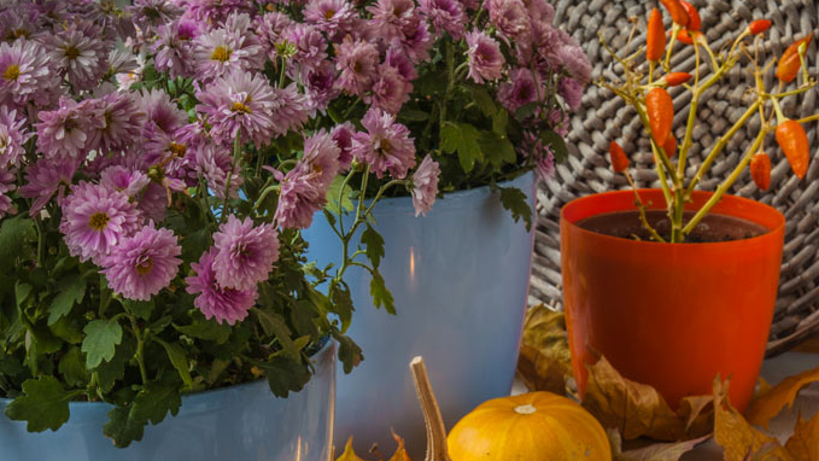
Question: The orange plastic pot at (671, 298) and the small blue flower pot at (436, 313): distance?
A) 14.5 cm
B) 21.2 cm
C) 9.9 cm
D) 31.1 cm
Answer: A) 14.5 cm

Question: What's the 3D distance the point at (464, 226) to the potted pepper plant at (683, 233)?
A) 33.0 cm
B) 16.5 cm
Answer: B) 16.5 cm

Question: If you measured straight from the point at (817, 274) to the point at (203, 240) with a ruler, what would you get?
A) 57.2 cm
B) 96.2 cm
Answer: A) 57.2 cm

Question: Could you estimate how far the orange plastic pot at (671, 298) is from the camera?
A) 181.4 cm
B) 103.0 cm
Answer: B) 103.0 cm

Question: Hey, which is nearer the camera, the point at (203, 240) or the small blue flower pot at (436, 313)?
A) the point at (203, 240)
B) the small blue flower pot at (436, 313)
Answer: A) the point at (203, 240)

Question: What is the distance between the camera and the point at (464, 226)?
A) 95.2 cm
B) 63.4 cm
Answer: A) 95.2 cm

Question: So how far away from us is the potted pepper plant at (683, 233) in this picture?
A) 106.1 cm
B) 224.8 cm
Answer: A) 106.1 cm

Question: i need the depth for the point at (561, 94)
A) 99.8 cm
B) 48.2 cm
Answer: A) 99.8 cm

